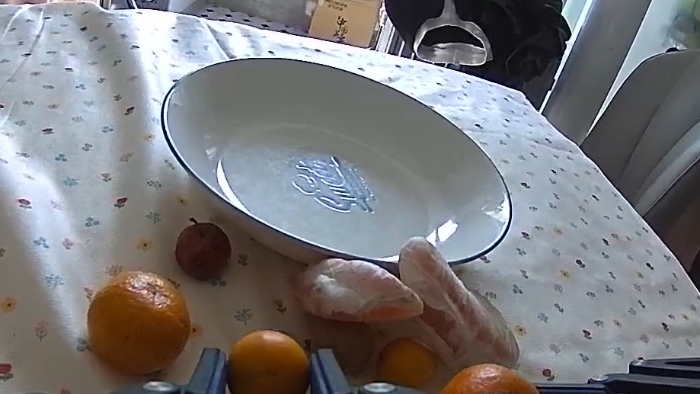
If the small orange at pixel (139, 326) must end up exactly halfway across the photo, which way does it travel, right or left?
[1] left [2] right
[2] right
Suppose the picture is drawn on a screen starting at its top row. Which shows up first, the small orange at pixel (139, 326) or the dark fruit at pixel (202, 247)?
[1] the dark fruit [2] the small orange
[1] the dark fruit
